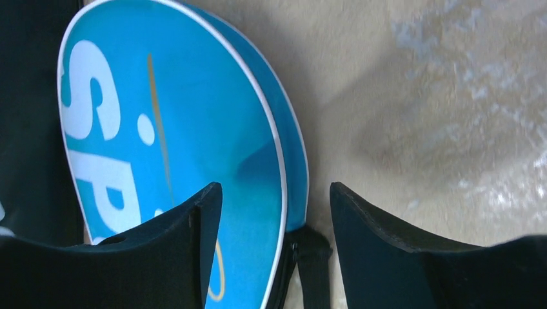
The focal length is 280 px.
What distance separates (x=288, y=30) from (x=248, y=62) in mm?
35

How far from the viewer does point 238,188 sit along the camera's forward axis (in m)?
0.172

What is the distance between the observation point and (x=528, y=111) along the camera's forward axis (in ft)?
0.402

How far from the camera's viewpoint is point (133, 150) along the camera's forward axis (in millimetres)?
217

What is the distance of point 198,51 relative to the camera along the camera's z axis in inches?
6.27

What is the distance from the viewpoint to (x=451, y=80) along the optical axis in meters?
0.132

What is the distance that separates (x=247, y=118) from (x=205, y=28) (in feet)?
0.175

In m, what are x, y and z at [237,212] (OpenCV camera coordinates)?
(-0.026, 0.033, 0.176)

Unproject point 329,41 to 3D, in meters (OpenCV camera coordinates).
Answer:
(0.028, -0.064, 0.152)

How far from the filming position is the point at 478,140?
0.134 meters

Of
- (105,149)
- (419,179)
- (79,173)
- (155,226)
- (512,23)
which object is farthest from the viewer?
(79,173)

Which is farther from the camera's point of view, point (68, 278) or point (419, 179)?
point (419, 179)

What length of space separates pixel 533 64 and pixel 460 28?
3.3 cm

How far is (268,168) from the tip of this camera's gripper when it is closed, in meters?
0.013

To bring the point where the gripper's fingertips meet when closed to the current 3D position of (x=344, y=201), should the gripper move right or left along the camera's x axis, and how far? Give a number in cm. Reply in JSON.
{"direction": "right", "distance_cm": 2.9}

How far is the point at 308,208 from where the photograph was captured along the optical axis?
18.9 centimetres

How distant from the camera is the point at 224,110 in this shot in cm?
16.4

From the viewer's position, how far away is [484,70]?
4.95 inches

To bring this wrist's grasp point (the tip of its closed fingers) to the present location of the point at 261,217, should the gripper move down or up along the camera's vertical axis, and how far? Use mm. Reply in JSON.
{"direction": "down", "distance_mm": 19}

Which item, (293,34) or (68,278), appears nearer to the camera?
(68,278)

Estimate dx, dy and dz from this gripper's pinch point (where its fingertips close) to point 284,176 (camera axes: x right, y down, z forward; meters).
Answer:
(0.005, -0.006, 0.003)

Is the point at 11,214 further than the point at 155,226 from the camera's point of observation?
Yes

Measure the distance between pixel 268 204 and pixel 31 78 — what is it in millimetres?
219

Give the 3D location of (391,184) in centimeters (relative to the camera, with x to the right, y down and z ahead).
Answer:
(6.4, 1.4, 15.9)

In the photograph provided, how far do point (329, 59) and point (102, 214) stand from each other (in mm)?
246

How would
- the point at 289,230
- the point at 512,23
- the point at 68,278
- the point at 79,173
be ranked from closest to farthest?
the point at 68,278 < the point at 512,23 < the point at 289,230 < the point at 79,173

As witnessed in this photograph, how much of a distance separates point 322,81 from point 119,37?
0.453 ft
